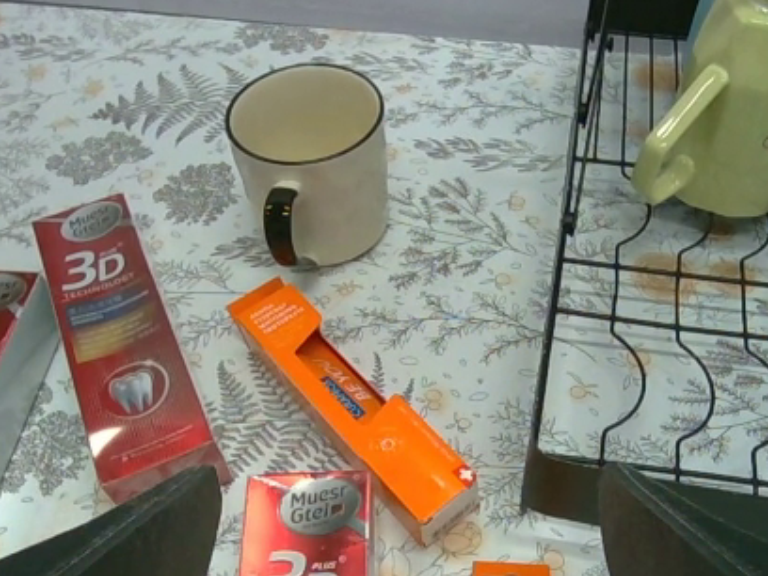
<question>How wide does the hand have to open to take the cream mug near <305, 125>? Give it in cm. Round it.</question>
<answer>About 8 cm across.</answer>
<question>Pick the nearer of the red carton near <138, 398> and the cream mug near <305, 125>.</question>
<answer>It looks like the red carton is nearer.</answer>
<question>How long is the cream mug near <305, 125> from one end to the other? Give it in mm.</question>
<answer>I'd say 118 mm.</answer>
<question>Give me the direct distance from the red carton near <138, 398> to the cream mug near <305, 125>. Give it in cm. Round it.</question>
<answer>It's about 19 cm.</answer>
